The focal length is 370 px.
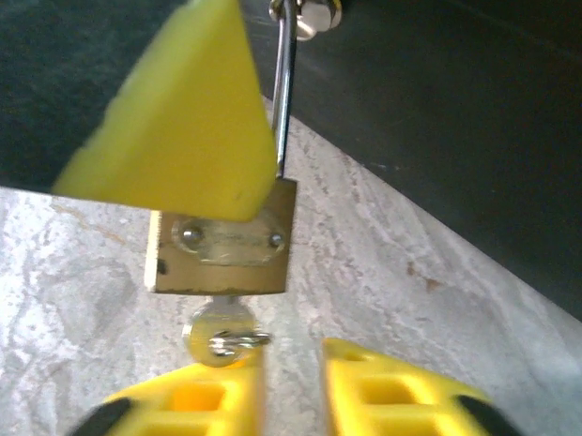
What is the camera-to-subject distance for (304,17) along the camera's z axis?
0.088 metres

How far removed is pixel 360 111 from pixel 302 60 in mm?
24

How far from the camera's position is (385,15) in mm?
75

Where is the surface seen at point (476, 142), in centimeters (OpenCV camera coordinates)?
(4.2, -1.7, 8.3)

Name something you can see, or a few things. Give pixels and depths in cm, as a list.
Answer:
- padlock (221, 245): 7.3 cm
- key (221, 334): 7.8 cm

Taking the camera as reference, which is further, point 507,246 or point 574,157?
point 507,246

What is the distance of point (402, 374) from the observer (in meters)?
0.071

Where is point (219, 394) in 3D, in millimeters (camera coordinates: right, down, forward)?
(-14, 35, 72)

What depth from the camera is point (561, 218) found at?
80 mm

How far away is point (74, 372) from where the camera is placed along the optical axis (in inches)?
4.63

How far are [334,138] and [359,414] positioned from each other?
98 mm

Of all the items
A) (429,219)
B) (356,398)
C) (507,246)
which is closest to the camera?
(356,398)

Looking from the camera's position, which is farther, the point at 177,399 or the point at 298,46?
the point at 298,46

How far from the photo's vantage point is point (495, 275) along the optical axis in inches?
4.52

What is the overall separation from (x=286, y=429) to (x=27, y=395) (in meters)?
0.085

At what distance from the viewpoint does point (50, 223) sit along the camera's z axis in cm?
14.0

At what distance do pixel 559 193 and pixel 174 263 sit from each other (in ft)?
0.261

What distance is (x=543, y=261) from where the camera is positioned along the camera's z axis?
0.316ft
